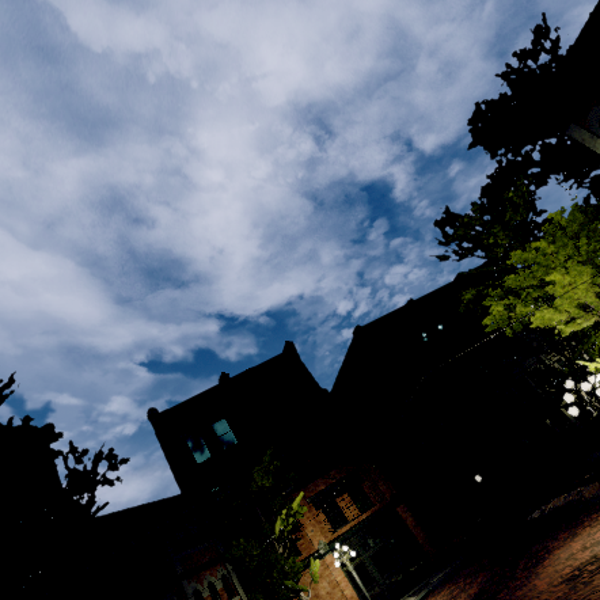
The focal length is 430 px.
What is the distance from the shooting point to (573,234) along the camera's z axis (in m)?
13.7

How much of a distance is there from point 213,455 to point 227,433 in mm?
1598

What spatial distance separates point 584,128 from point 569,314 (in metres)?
5.44

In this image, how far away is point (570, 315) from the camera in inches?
542

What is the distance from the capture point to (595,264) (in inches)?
522

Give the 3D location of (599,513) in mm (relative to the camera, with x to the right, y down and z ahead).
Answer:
(10186, 7465, 16191)

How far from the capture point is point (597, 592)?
34.5ft

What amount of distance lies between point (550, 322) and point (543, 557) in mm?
8115

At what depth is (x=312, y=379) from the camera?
2903 cm

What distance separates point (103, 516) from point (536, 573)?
16.4 m

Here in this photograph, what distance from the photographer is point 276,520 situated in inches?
778

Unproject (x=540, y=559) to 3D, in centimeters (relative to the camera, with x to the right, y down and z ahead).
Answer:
(787, 872, 1527)

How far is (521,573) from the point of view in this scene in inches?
596

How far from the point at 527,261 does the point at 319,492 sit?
1719cm

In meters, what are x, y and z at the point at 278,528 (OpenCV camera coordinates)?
(-1.09, 10.36, 19.22)

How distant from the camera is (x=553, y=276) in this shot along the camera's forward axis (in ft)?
43.5

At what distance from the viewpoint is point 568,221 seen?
13532 mm
